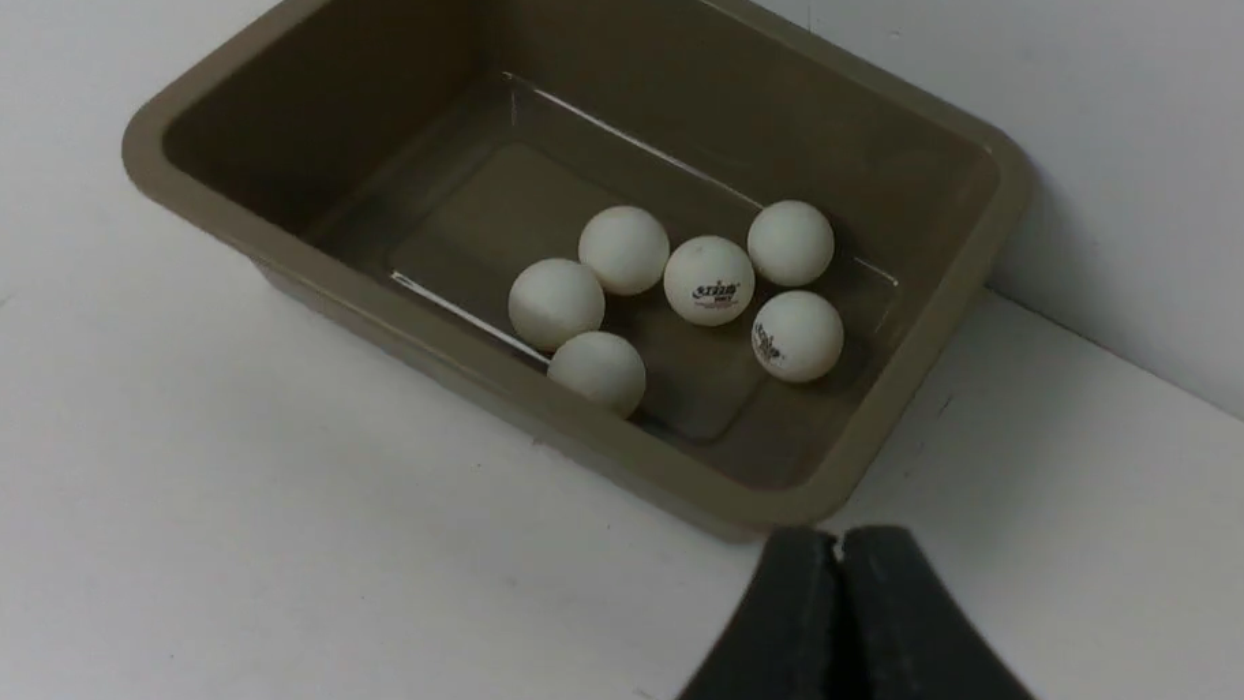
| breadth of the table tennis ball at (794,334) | 4 cm |
